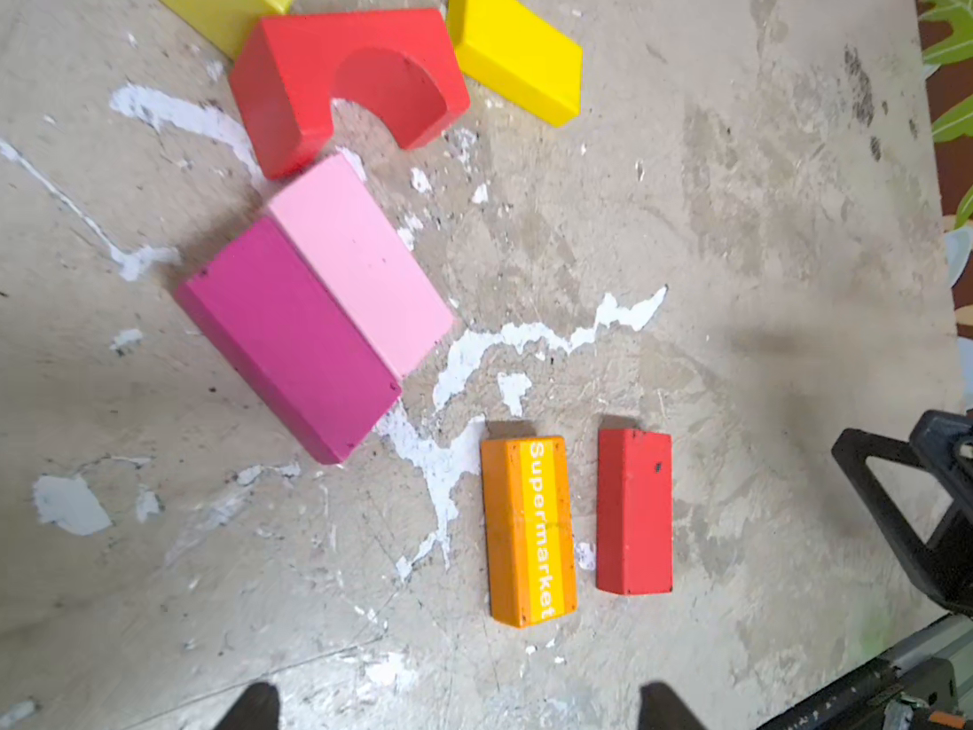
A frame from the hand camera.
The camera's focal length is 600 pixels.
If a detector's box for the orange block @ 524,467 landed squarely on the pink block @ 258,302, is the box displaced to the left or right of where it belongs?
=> Left.
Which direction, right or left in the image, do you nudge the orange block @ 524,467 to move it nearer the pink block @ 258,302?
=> Left.
